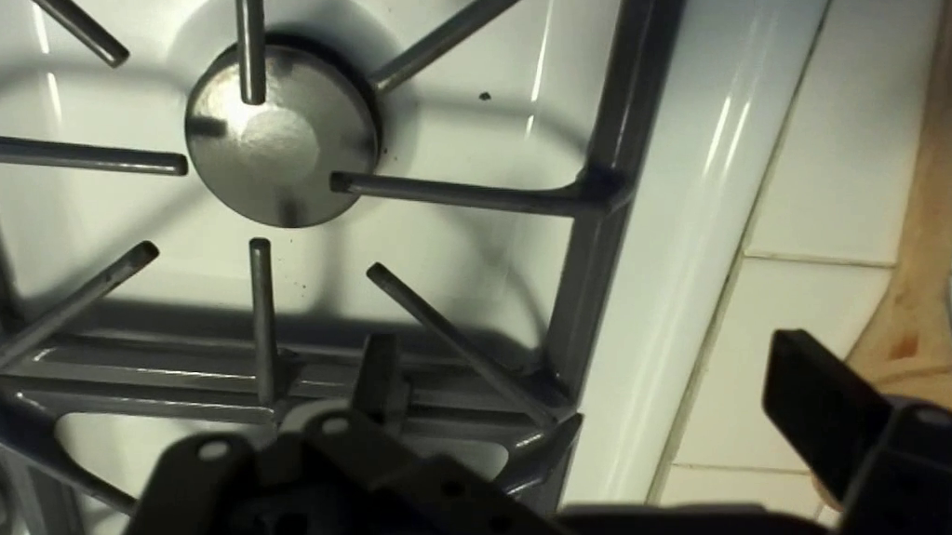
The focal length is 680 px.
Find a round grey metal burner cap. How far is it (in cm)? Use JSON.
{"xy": [288, 151], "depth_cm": 25.0}
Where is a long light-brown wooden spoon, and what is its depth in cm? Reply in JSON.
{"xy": [940, 212], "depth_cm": 25.8}
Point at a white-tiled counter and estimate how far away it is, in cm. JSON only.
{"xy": [838, 146], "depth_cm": 24.8}
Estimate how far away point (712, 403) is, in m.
0.307
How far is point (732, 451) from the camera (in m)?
0.321
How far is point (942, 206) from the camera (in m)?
0.256
